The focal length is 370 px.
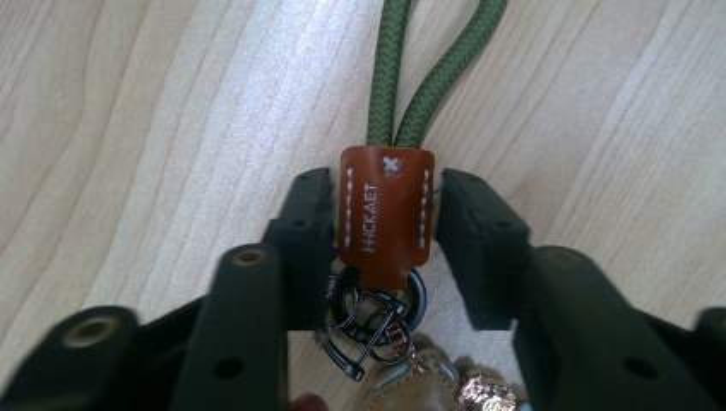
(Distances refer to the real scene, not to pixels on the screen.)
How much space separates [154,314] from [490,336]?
10.4cm

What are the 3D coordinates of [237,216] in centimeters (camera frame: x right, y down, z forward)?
(-3.7, 0.3, 11.0)

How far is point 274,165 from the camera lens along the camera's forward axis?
0.109 m

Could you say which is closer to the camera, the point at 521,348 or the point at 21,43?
the point at 521,348

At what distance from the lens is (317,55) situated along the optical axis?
105 millimetres

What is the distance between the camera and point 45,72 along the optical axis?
0.104 m

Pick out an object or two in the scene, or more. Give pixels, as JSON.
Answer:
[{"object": "green braided cord", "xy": [428, 77]}]

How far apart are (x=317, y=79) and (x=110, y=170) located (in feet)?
0.216

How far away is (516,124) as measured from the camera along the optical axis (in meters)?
0.109

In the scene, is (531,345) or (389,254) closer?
(531,345)

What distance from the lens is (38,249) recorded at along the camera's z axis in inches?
4.32

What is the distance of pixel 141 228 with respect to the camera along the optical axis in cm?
11.0

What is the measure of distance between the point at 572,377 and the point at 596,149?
82 mm

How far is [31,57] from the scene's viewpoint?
0.103m

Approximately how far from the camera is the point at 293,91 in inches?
4.18

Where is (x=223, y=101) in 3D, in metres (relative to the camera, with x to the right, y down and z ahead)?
(-0.040, -0.030, 0.106)

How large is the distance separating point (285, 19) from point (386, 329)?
0.307ft
